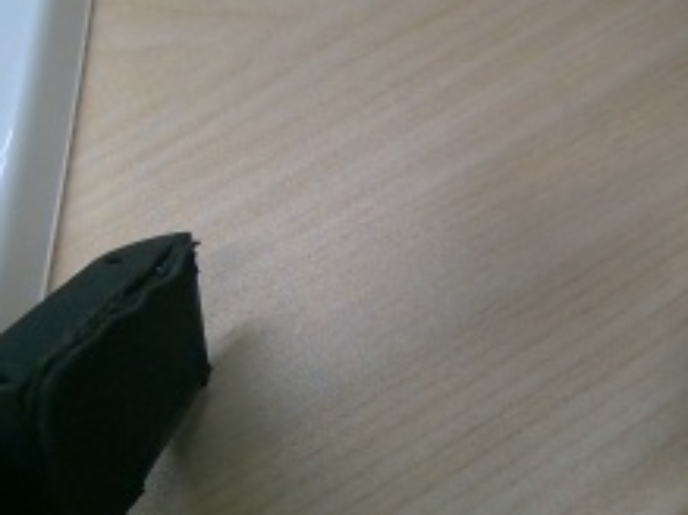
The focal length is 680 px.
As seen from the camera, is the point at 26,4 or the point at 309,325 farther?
the point at 26,4

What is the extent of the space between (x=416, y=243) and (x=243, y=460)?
4.2 centimetres

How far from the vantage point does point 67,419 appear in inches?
2.60

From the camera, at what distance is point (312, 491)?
0.316 ft

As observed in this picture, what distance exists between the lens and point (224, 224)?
116 millimetres

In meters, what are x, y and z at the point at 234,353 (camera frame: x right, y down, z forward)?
(-0.016, 0.014, 0.107)

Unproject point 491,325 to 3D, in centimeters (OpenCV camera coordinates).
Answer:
(2.3, 1.0, 10.3)

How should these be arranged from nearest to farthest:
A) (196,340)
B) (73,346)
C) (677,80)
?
(73,346) < (196,340) < (677,80)

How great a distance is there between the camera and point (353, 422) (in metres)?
0.10

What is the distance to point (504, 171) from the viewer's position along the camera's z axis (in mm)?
114

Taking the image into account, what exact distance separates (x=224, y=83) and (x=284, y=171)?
23 millimetres

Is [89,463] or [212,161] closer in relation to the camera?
[89,463]

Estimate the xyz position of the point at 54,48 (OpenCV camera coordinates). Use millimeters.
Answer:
(-52, -38, 130)

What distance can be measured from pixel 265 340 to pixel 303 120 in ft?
0.13

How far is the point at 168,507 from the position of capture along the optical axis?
0.10m

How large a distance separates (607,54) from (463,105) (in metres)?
0.03

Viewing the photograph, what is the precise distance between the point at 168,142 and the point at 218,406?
0.160 ft

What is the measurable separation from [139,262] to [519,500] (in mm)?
59

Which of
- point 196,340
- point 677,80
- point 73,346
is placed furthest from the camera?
point 677,80

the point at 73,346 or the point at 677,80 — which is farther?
the point at 677,80

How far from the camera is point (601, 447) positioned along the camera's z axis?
9.3cm

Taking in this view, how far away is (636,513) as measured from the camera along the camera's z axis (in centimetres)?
8.9

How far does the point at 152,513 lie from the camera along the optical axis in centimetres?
9.8
